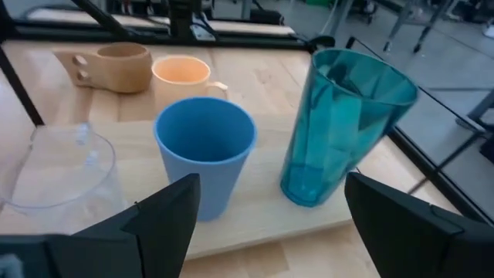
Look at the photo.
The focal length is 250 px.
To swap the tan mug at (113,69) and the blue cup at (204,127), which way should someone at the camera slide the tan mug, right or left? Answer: Right.
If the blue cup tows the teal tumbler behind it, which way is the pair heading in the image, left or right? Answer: Left.
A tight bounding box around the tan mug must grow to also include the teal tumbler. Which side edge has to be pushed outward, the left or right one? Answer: Right.
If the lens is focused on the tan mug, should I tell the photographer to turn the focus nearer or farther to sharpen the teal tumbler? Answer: Nearer.
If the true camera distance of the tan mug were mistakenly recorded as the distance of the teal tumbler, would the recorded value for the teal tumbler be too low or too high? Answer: Too high.
